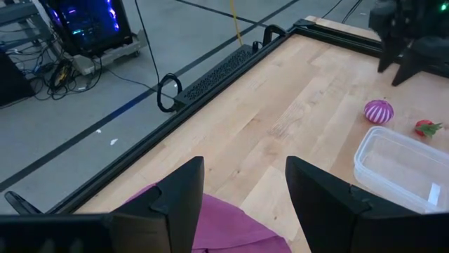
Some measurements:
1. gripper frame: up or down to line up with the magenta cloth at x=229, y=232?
Down
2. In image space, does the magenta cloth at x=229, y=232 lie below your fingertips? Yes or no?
Yes
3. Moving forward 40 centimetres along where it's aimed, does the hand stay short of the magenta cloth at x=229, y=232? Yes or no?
No
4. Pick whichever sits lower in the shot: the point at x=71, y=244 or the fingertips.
The point at x=71, y=244
